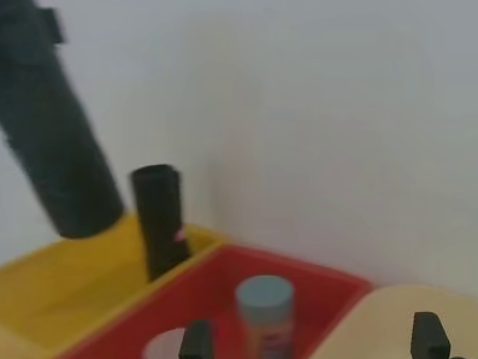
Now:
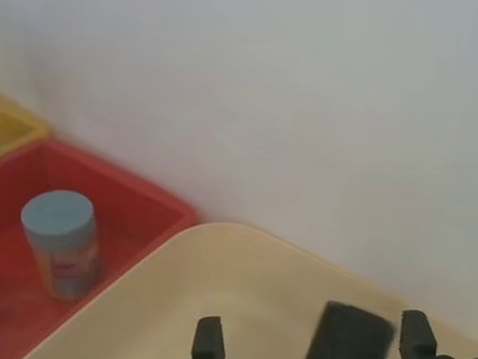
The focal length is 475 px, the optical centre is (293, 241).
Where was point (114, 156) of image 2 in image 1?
[284, 251]
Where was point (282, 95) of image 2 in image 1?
[443, 165]
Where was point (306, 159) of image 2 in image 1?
[469, 214]
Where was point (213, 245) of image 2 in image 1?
[391, 306]
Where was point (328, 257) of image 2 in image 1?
out of view
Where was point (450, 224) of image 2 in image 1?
out of view
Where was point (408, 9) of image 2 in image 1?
out of view
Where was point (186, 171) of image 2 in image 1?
[353, 250]
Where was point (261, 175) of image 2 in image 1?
[427, 238]
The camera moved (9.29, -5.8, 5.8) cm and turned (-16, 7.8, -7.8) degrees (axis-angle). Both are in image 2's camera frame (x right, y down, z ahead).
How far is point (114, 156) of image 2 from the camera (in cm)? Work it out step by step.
Match in image 1: (284, 251)
Lens distortion: small
Without the rotation = (284, 251) rotated by (16, -7.8, 7.8) degrees = (225, 109)
Disparity in x = 225 - 114 = 111 px
Pixels from centre = 225 - 293 = -68 px
Depth = (focal length * move right - pixels from centre * move ahead) / disparity = (475 * 9.29 - (-68) * 5.8) / 111 = (4412.75 - (-394.4)) / 111 = 4807.15 / 111 = 43.3 cm
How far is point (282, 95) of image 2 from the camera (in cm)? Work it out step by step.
Match in image 1: (443, 165)
Lens distortion: small
Without the rotation = (443, 165) rotated by (16, -7.8, 7.8) degrees = (402, 43)
Disparity in x = 402 - 282 = 120 px
Pixels from centre = 402 - 293 = 109 px
Depth = (focal length * move right - pixels from centre * move ahead) / disparity = (475 * 9.29 - 109 * 5.8) / 120 = (4412.75 - 632.2) / 120 = 3780.55 / 120 = 31.5 cm
